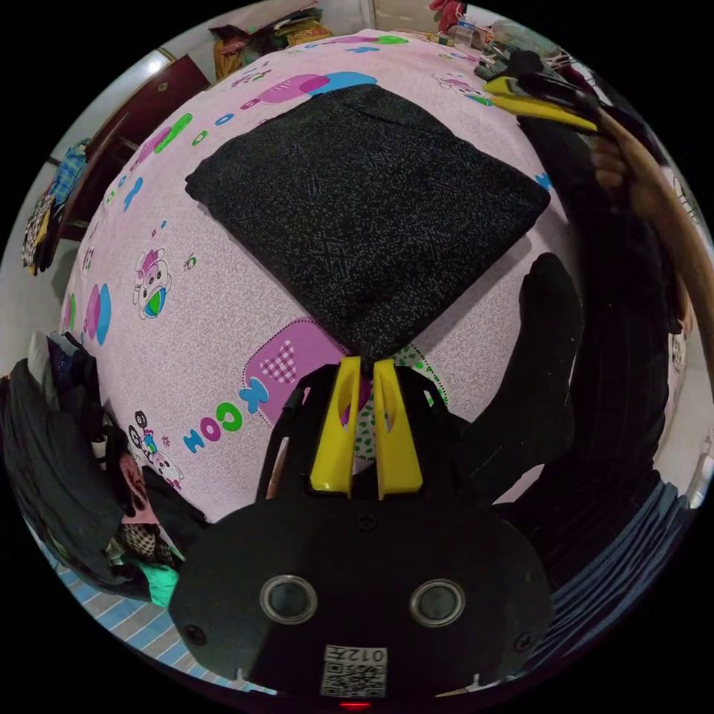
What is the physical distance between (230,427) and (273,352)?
0.132 meters

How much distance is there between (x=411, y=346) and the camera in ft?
0.734

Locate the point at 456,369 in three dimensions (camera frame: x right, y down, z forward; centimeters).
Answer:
(11.1, 0.7, 22.7)

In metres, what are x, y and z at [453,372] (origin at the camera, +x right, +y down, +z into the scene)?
(0.107, 0.011, 0.227)

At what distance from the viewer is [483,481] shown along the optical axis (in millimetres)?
166

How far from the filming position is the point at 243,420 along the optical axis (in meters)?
0.251

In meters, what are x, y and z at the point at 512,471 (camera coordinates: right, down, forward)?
(0.158, 0.112, 0.163)

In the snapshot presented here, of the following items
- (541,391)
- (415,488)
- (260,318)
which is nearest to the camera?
(415,488)

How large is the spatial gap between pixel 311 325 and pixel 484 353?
206mm

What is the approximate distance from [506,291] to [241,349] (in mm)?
337

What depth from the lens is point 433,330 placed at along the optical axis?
0.222 m

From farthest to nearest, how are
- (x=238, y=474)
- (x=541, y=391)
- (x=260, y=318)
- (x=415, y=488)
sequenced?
(x=238, y=474) → (x=260, y=318) → (x=541, y=391) → (x=415, y=488)

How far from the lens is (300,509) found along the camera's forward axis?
0.049 meters

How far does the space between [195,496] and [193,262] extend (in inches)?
16.54

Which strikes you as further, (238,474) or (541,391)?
(238,474)

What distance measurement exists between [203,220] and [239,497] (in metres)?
0.442

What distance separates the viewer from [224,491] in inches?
10.71

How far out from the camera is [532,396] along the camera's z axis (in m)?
0.168

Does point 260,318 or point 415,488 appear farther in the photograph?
point 260,318

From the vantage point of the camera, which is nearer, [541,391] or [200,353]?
[541,391]

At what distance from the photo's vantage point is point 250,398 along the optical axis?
0.245m

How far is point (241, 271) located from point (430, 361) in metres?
0.255

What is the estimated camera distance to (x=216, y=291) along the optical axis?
0.228 meters
